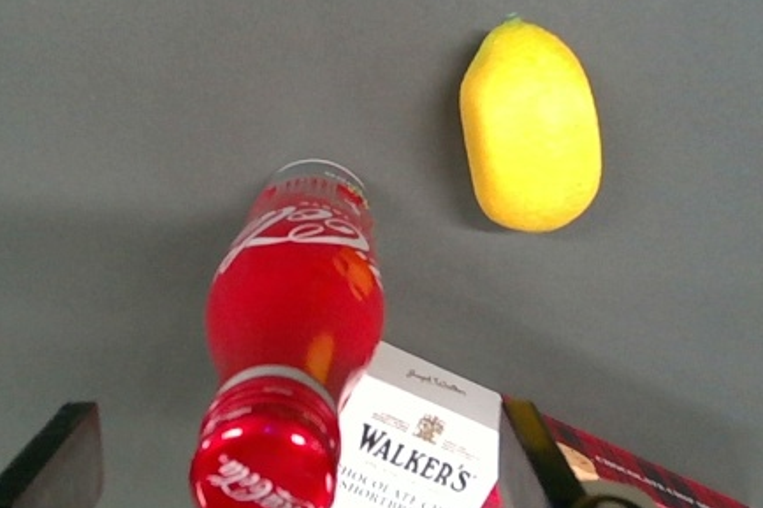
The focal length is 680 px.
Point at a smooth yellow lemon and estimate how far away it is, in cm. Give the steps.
Location: (531, 127)
Opposite edges: (509, 17), (551, 230)
Span in pixels = √((551 - 509)² + (230 - 17)²) = 217 px
Actual span ≈ 8.5 cm
Depth = focal length × actual span / span in pixels = 680 × 8.5 / 217 = 26.6 cm
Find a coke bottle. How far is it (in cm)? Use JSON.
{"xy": [285, 348], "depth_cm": 15.3}
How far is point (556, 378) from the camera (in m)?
0.319
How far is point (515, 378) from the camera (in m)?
0.319
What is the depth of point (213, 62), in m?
0.288
